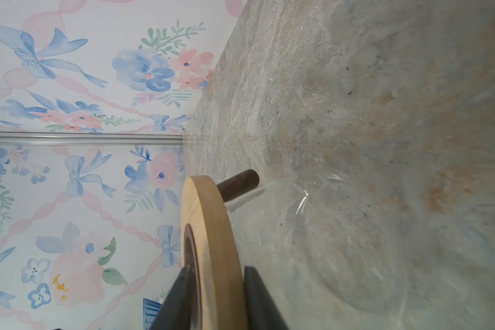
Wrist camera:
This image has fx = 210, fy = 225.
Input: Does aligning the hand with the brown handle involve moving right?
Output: yes
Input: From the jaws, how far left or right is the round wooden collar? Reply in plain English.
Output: The left/right displacement of the round wooden collar relative to the tool tip is 3 millimeters right.
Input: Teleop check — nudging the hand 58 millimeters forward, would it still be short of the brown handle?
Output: yes
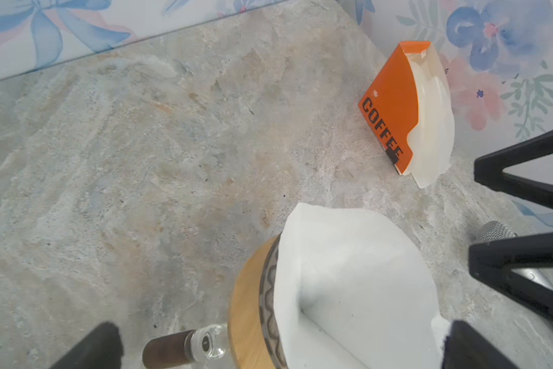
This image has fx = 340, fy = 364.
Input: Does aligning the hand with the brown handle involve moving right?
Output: no
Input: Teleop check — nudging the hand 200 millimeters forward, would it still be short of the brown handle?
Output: no
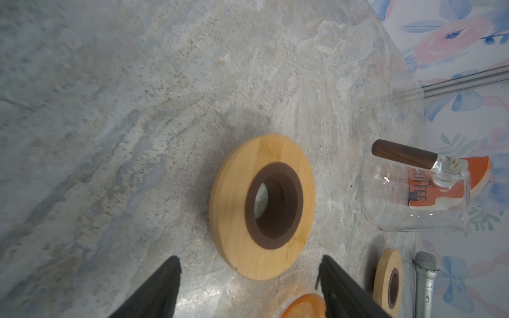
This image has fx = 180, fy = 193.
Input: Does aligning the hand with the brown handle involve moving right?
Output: yes
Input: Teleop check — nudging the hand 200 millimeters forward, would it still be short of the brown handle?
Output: no
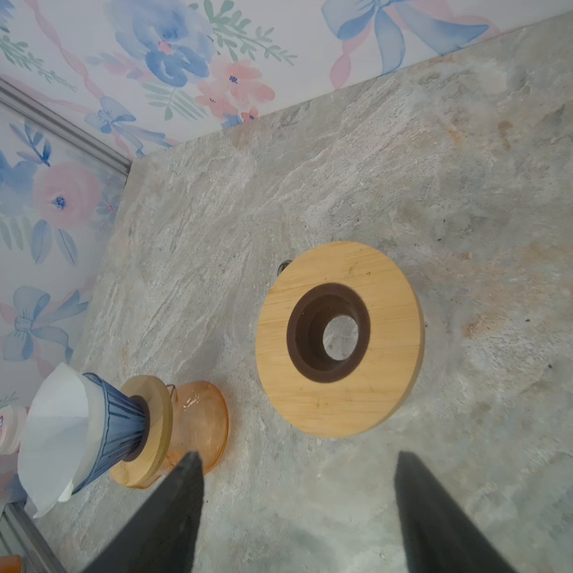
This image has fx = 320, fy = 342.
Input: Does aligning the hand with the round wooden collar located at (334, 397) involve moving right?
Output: yes
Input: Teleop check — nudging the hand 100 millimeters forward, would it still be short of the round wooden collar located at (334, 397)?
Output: no
